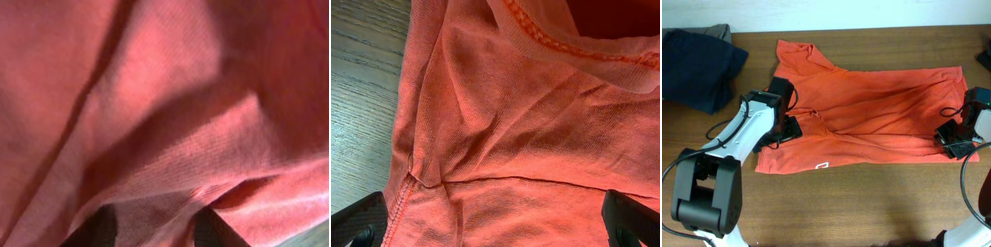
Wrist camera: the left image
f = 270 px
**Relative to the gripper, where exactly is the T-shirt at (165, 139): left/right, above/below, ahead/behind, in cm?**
Right: 0.3 cm, then up: 3.5 cm, then back: 0.5 cm

